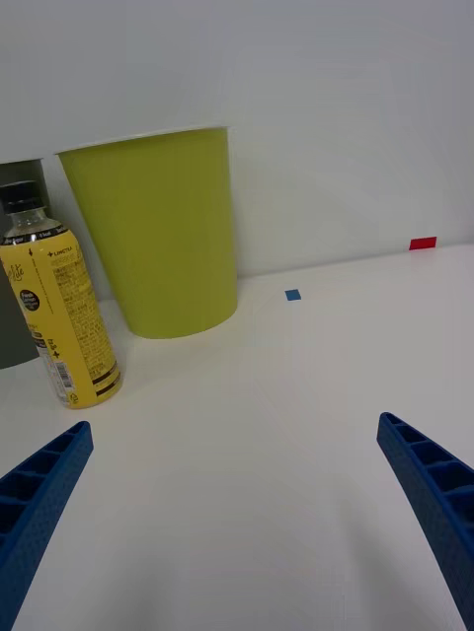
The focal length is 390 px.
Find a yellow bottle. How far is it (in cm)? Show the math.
Position in the image: (65, 315)
Edge pixels: (20, 307), (90, 278)
Apparent size = sqrt((90 - 20)^2 + (307 - 278)^2) = 76 px
Actual size: about 6.3 cm
Distance = focal length * actual size / apparent size = 390 * 6.3 / 76 = 32.3 cm
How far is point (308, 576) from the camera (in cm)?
20.4
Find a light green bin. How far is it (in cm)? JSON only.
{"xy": [163, 237], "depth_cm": 41.8}
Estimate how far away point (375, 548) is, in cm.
21.2
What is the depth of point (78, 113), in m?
0.517
